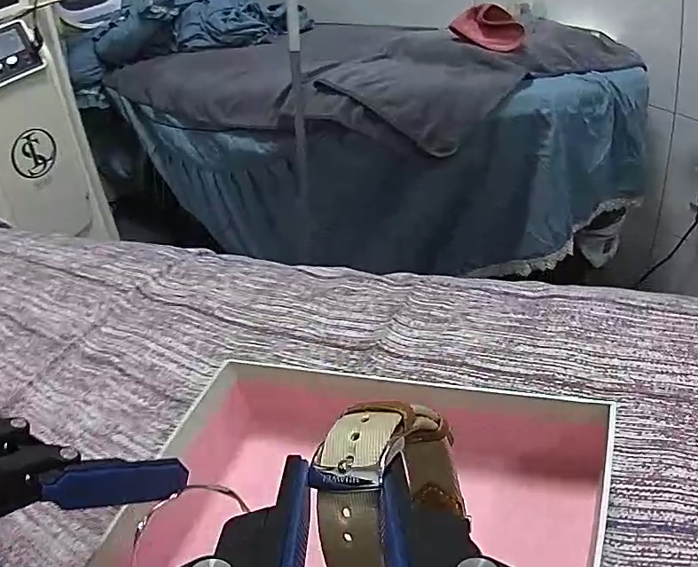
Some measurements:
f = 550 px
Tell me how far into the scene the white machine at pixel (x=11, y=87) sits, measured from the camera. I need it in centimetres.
~114.1 cm.
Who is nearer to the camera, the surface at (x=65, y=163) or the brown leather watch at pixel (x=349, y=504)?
The brown leather watch at pixel (x=349, y=504).
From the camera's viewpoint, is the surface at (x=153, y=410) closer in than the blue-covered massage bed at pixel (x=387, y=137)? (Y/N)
Y.
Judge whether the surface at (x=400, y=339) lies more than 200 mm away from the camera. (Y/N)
Y.
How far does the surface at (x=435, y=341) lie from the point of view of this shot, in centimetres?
~33.7 cm.
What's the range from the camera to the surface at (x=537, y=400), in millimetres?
~218 mm.
